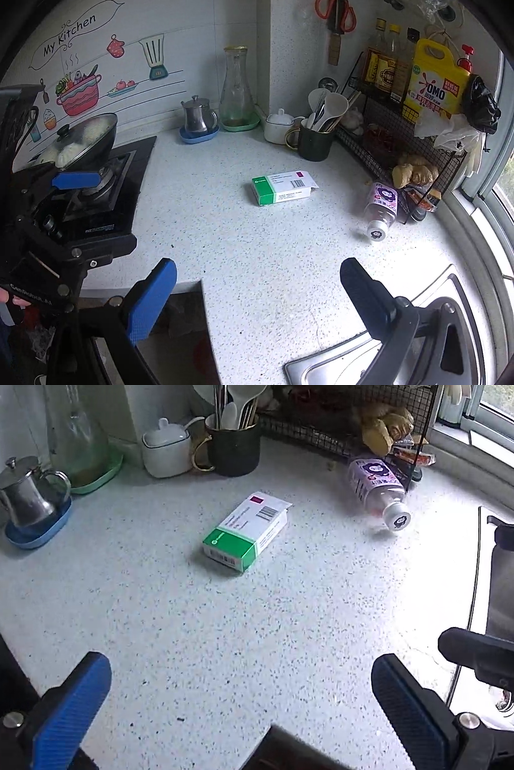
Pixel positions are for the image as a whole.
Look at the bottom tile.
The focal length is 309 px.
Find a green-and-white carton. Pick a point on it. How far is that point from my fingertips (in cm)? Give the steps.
Where the fingertips would meet: pixel (237, 643), depth ≈ 13.1 cm
Green-and-white carton: pixel (246, 532), depth ≈ 36.4 cm
Ahead = object depth - fingertip depth = 36.4 - 13.1 = 23.3 cm
Right of the fingertips ≈ 1.0 cm
Down from the fingertips ≈ -7.2 cm
Total distance = √(ahead² + right² + down²) = √(23.3² + 1.0² + (-7.2)²) = 24.4 cm
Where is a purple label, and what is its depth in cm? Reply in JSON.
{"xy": [379, 488], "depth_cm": 38.1}
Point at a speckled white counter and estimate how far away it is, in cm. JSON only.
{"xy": [183, 628], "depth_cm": 31.5}
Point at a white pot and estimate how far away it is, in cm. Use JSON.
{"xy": [166, 452], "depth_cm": 44.7}
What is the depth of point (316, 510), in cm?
42.5
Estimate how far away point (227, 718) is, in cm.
25.3
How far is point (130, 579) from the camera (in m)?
0.36
